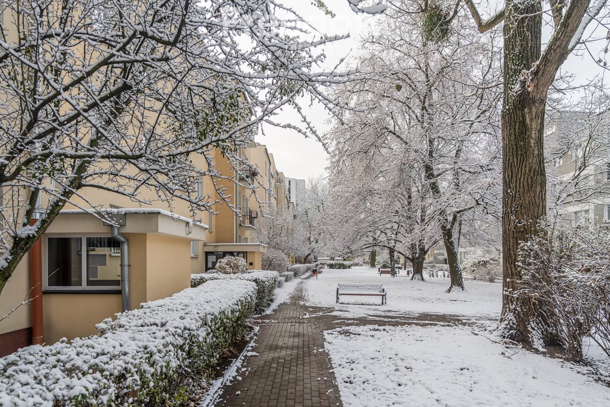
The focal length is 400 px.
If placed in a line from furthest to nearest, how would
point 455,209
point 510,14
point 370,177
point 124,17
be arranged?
point 370,177 > point 455,209 > point 510,14 > point 124,17

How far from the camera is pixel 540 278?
6.15 meters

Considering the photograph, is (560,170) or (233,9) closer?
(233,9)

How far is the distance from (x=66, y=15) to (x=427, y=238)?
60.3 feet

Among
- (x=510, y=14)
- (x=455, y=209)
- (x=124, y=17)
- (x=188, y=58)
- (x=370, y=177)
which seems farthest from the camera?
(x=370, y=177)

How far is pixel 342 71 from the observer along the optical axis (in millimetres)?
3303

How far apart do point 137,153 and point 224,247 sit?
17.8 m

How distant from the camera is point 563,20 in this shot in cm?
630

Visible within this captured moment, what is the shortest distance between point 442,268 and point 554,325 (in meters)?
35.0

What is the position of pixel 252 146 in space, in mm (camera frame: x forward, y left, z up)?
(26638, 3450, 3765)

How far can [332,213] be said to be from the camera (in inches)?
974

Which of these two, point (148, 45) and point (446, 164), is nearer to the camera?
point (148, 45)

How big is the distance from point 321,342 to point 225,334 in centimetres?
240

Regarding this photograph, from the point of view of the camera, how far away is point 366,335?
8.55 metres

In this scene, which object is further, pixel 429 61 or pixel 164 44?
pixel 429 61

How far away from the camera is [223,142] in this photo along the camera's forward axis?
3.79 m

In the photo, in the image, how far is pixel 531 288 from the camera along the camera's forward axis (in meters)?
6.39

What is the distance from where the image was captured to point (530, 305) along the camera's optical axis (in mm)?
6811

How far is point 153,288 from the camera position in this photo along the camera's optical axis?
7970 mm

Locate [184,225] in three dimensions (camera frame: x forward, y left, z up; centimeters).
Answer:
(877, 264, -48)

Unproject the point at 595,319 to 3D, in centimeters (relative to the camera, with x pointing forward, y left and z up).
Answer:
(526, -379, -151)

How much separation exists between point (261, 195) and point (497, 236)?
69.1ft

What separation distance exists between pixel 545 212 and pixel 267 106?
19.3ft
